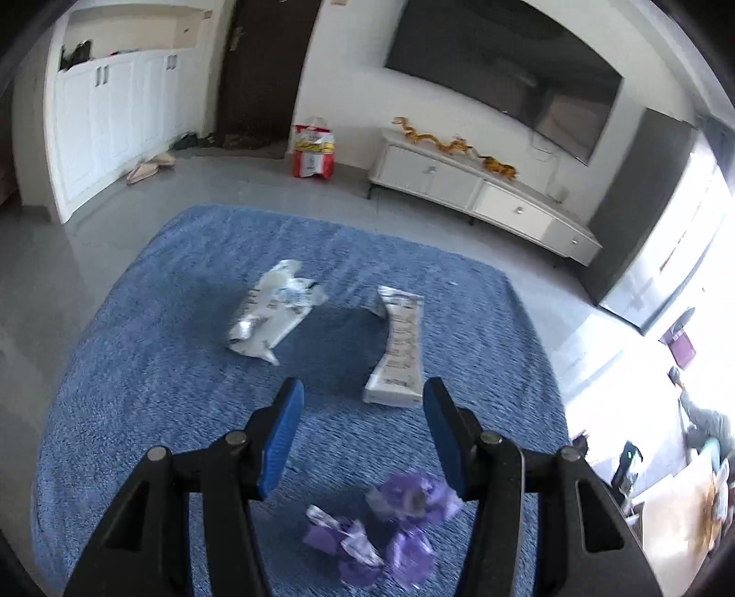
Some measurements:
camera to the point at (188, 388) distance pls
A: 0.21 m
B: 0.63 m
C: 0.36 m
D: 0.12 m
Answer: A
Compute the depth of the point at (469, 239) in camera coordinates.
A: 4.22 m
B: 1.58 m
C: 2.58 m
D: 6.89 m
Answer: B
Depth-wise, which is further back, the point at (466, 118) or the point at (290, 270)?
A: the point at (466, 118)
B: the point at (290, 270)
Answer: A
Of the point at (165, 265) and the point at (390, 119), which is a longer way from the camera?
A: the point at (390, 119)
B: the point at (165, 265)
Answer: A
What's the distance to the point at (286, 196) from the camera position?
A: 0.62 m
B: 1.41 m
C: 0.93 m
D: 0.41 m
Answer: B
distance from the point at (466, 118) to the point at (286, 196)?
A: 0.78 m
B: 0.34 m
C: 1.19 m
D: 0.51 m
Answer: C
Tell me the distance between the point at (188, 388) and the point at (390, 119).
A: 1.04 m
B: 1.76 m
C: 2.98 m
Answer: B
